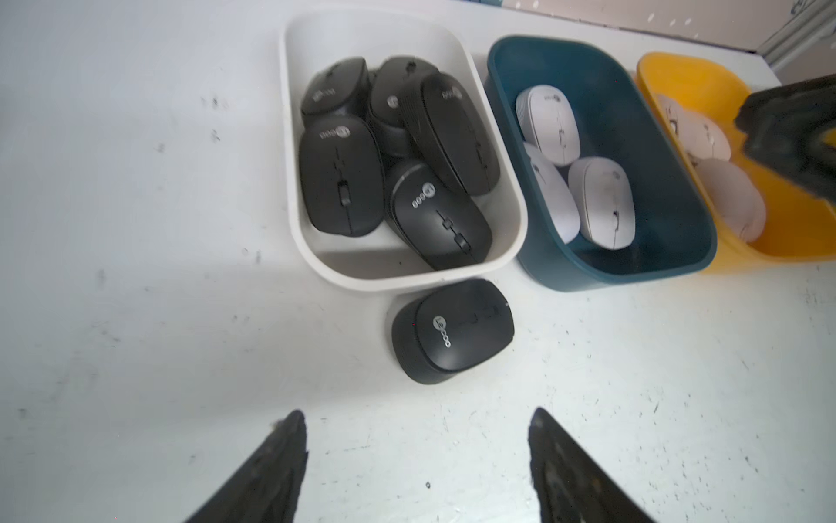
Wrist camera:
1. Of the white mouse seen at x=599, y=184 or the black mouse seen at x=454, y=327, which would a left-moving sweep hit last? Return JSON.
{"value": "the black mouse"}
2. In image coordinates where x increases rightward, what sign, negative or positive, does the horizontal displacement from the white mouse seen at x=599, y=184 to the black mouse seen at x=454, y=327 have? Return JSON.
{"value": "negative"}
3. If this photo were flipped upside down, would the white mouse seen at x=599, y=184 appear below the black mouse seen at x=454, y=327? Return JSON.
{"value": "yes"}
